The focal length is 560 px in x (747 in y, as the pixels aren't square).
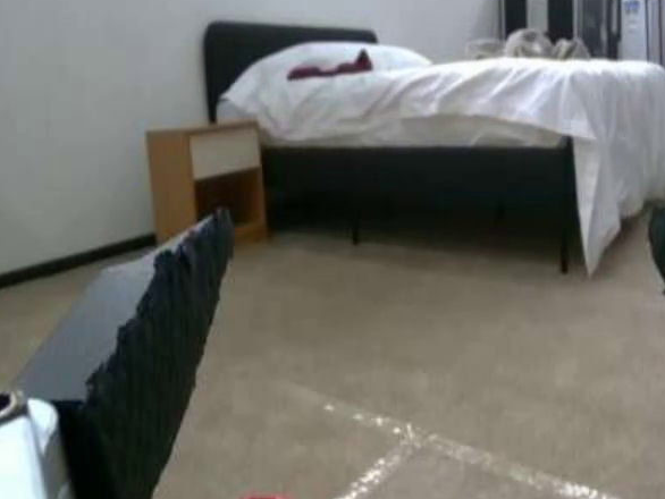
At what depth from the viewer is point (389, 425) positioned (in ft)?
3.71

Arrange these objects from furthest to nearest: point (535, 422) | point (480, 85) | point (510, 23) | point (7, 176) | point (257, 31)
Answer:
point (510, 23), point (257, 31), point (7, 176), point (480, 85), point (535, 422)

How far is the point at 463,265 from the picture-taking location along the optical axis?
2.05 meters

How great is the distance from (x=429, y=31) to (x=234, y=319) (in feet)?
10.56

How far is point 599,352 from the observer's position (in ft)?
4.22

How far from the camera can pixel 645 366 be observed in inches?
46.87

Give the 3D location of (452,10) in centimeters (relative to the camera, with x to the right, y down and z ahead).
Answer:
(103.8, -155.5, 466.1)

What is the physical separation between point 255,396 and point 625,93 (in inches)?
68.74

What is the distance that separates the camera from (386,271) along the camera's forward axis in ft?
6.80

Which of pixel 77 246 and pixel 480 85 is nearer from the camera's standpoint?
pixel 480 85

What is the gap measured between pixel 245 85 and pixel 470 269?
4.799ft

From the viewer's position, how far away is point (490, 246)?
2.23m

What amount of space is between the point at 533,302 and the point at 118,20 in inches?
84.24

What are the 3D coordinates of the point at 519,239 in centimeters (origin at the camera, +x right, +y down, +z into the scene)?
(80.1, -3.2, 229.0)

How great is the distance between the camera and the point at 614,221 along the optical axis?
1.76 metres

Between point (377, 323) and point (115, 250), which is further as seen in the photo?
point (115, 250)

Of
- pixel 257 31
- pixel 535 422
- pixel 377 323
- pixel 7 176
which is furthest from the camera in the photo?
pixel 257 31

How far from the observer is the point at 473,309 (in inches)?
64.68

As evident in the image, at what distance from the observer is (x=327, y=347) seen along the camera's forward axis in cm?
152.2

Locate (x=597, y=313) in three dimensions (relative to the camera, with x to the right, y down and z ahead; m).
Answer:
(0.752, 0.137, 1.491)

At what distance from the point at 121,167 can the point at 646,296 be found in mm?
2296

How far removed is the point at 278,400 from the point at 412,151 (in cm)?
116.6
